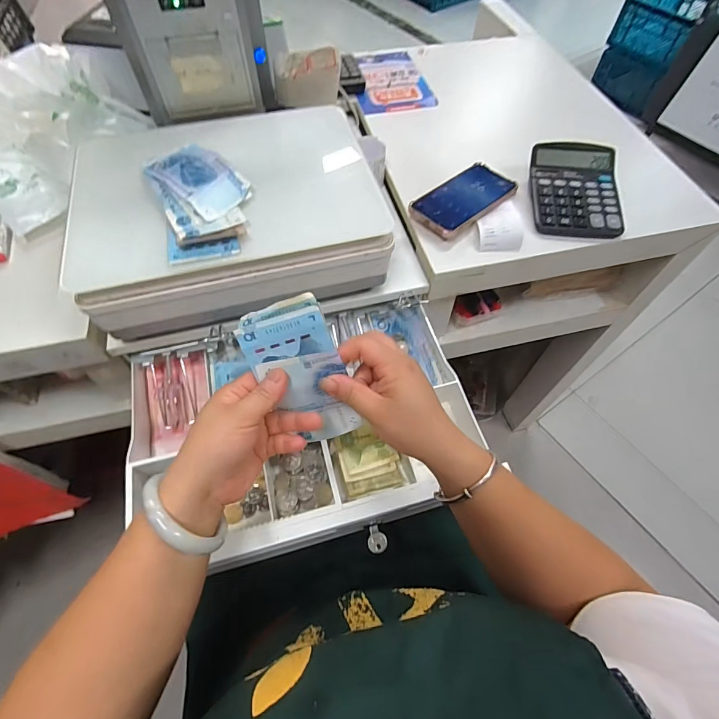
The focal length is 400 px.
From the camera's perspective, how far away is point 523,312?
2.241 feet

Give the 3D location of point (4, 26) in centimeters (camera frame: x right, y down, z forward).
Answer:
(-125.4, -117.8, 142.1)

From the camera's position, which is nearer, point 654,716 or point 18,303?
point 654,716

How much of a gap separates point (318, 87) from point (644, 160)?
522 millimetres

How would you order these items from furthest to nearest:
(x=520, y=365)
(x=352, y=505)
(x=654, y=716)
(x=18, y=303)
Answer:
(x=520, y=365), (x=18, y=303), (x=352, y=505), (x=654, y=716)

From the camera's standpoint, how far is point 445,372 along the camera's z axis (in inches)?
20.05

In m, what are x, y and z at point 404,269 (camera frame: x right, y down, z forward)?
(0.059, -0.119, 0.534)

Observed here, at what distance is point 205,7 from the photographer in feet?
1.46

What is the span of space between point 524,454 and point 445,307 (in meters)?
0.75

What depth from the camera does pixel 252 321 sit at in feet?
1.02

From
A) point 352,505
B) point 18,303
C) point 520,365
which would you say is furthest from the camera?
point 520,365

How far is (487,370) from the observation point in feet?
3.81

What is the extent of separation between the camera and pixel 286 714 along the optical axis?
0.636 feet

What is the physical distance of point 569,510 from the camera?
1.08 meters

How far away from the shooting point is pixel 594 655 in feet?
0.66

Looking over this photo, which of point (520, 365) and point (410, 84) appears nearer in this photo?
point (410, 84)

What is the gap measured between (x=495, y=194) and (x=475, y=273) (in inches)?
5.05

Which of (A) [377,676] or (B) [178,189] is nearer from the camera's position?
(A) [377,676]

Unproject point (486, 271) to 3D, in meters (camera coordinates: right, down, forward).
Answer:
(0.164, -0.114, 0.520)

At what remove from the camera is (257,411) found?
30.5 centimetres

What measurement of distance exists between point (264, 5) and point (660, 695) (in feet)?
9.31

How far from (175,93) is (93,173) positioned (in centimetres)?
14.7

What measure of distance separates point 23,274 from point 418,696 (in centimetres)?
59.1
